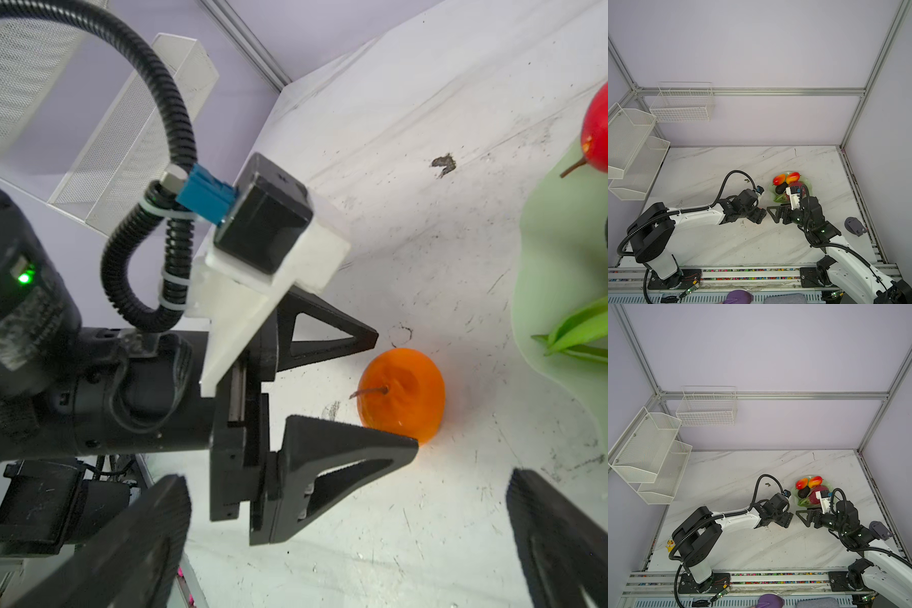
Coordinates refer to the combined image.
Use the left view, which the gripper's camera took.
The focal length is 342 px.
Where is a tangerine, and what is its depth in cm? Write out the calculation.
Position in the image: (404, 394)
Edge pixels: (361, 378), (445, 406)
Size in the image = √((445 - 361)² + (406 - 378)²) = 89 px
Physical size ≈ 5.8 cm
Depth = focal length × physical size / size in the image = 342 × 5.8 / 89 = 22.3 cm
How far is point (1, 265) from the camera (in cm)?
9.9
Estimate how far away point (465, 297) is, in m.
0.264
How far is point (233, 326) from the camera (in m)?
0.137
